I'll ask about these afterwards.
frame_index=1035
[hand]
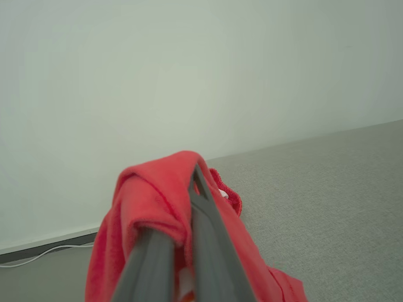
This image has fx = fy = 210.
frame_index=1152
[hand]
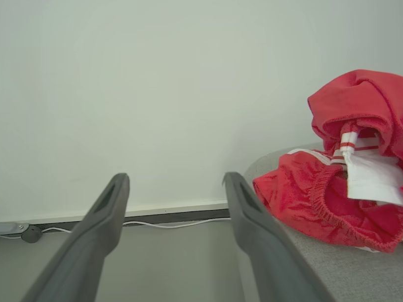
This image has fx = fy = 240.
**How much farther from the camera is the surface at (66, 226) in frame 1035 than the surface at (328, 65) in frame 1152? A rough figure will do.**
10 cm.

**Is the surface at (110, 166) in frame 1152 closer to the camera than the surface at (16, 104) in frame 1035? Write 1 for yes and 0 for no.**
0

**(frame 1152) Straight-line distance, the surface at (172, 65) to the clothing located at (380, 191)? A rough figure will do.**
~41 cm.

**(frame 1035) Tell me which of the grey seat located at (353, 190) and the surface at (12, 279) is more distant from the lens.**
The surface at (12, 279).

